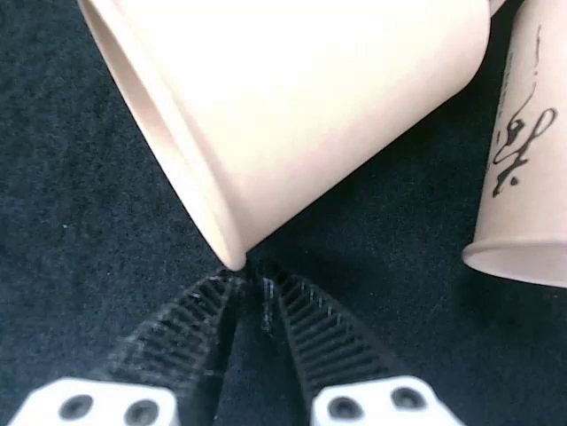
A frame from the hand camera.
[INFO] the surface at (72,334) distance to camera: 16 cm
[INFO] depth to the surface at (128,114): 16 cm
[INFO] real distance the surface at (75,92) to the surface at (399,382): 16 cm
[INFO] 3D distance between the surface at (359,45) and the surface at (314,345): 7 cm
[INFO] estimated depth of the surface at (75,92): 16 cm
